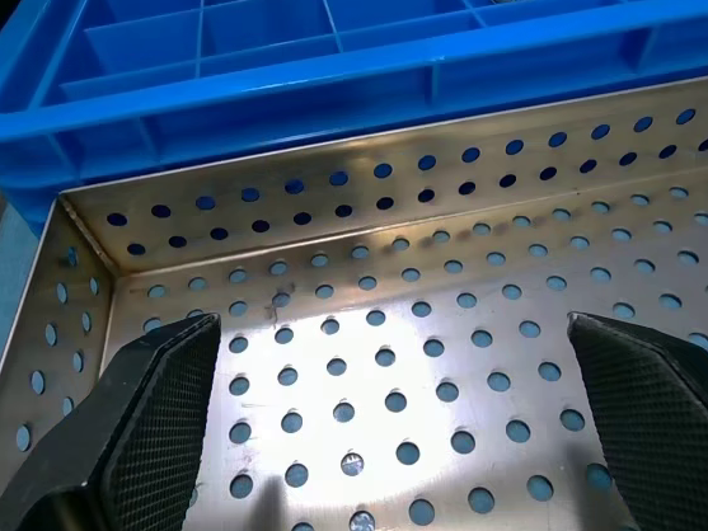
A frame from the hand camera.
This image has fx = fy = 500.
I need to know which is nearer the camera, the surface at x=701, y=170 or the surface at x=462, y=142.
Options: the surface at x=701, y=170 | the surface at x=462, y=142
the surface at x=462, y=142
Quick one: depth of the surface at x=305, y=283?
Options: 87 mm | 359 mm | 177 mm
177 mm
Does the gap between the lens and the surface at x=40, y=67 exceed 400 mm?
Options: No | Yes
No
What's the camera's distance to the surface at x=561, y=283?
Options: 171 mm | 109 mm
171 mm
